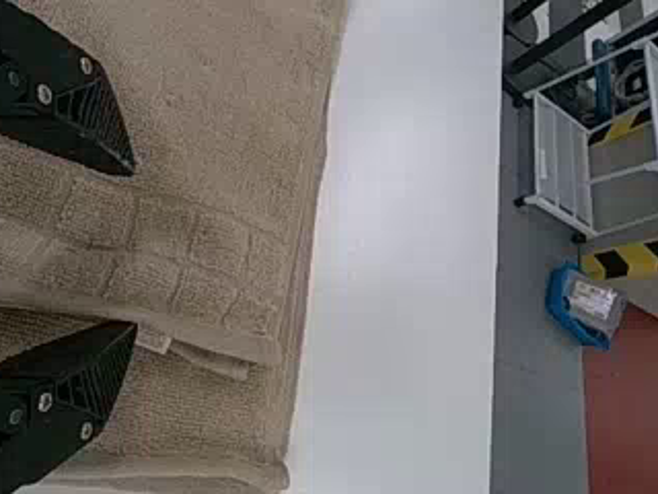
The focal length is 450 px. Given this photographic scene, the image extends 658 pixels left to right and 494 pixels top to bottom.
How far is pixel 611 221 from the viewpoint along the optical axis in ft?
6.313

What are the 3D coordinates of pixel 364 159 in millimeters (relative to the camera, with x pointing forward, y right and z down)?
(315, 24, -61)

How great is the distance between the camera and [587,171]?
6.701 feet

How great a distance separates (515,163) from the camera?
191.2 centimetres

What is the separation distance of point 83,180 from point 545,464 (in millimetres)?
1781

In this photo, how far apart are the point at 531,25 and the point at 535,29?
33 millimetres

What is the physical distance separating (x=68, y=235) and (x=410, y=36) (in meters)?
0.319

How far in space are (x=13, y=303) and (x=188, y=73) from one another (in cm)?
13.9

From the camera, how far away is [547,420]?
1622mm

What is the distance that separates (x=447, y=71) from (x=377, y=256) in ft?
0.656

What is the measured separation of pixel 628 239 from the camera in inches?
73.24

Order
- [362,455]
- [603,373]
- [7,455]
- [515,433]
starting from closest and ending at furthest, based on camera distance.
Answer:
[7,455]
[362,455]
[515,433]
[603,373]

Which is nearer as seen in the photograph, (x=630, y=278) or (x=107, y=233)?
(x=107, y=233)

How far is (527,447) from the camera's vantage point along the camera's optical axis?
5.020 ft

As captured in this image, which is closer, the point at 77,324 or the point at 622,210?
the point at 77,324

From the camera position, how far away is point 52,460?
0.125m

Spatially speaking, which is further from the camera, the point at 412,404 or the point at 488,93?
the point at 488,93

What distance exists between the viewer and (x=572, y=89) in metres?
2.323

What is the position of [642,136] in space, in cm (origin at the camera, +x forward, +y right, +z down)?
(196.5, 131.4, -46.5)

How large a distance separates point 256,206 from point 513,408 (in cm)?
156.4

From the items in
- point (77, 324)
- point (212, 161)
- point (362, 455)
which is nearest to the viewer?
point (77, 324)

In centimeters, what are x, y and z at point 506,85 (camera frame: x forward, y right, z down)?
(200.2, 77.2, -70.8)

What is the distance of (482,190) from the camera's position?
379 mm
